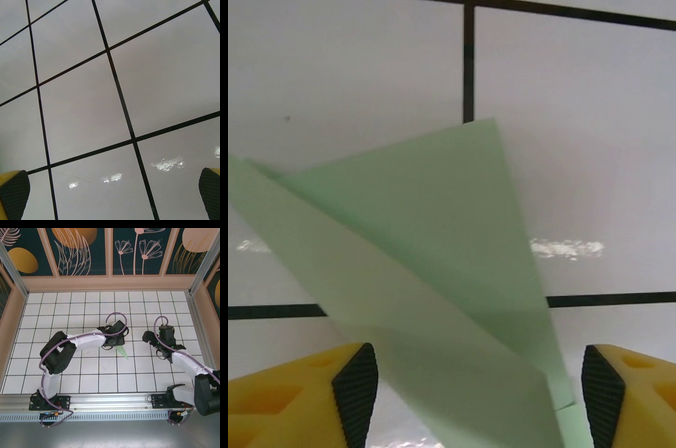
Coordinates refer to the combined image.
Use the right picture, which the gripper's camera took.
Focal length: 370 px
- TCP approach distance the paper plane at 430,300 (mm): 24
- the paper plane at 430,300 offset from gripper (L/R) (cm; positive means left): +1.5
